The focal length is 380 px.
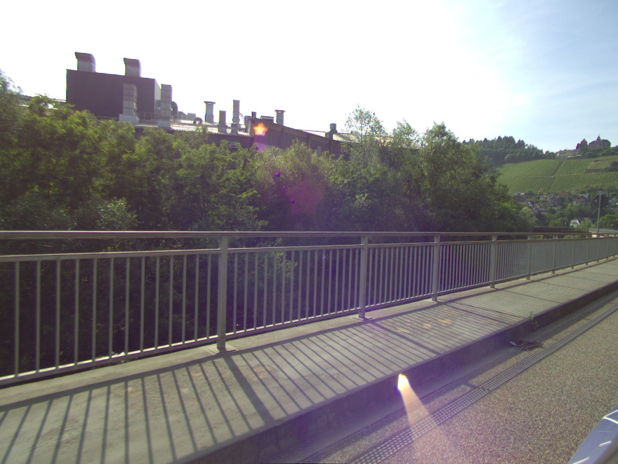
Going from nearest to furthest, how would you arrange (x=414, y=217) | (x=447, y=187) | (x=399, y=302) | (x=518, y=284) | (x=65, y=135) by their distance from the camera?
1. (x=518, y=284)
2. (x=65, y=135)
3. (x=399, y=302)
4. (x=414, y=217)
5. (x=447, y=187)

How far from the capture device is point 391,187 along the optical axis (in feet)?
123

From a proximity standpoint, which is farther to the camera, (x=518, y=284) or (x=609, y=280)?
(x=609, y=280)

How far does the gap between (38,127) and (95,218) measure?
5.58 metres

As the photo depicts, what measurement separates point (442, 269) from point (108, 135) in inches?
939

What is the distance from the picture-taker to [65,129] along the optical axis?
17.9 m

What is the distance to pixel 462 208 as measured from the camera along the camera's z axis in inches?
1856

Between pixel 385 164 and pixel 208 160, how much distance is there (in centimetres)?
2476

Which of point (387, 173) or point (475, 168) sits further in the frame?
point (475, 168)

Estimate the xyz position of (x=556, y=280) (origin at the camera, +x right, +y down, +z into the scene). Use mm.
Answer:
(6325, 1186, 9820)

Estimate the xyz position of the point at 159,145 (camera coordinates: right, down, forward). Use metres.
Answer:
(-9.59, -5.35, 24.54)

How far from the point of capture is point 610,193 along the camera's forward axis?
17.4 meters

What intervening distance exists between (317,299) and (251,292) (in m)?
11.3

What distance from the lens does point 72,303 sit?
47.6 feet

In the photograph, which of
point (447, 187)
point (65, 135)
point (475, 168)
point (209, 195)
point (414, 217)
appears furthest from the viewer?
point (475, 168)

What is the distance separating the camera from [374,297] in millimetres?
30345

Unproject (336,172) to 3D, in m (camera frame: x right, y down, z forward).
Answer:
(2.89, -6.05, 40.30)

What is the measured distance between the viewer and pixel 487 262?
8.14 meters

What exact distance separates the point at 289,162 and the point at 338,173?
11.9 meters

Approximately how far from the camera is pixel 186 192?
20.8m

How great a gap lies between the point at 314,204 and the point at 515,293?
2106 cm

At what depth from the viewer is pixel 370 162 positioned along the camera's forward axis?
42844mm

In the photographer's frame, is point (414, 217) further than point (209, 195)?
Yes
